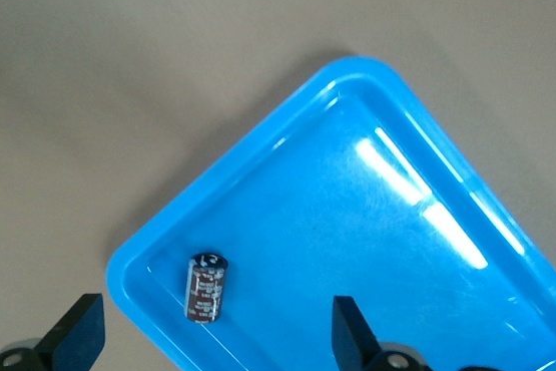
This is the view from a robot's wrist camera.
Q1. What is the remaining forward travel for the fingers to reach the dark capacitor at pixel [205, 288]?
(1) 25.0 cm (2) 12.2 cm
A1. (2) 12.2 cm

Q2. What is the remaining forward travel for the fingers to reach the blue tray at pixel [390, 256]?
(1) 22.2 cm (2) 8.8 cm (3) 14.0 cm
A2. (3) 14.0 cm

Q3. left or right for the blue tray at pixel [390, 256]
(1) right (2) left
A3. (1) right

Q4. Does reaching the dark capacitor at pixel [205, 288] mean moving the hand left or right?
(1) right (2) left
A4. (2) left

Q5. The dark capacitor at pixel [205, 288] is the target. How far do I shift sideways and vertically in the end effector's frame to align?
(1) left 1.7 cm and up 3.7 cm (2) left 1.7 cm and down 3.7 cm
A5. (2) left 1.7 cm and down 3.7 cm

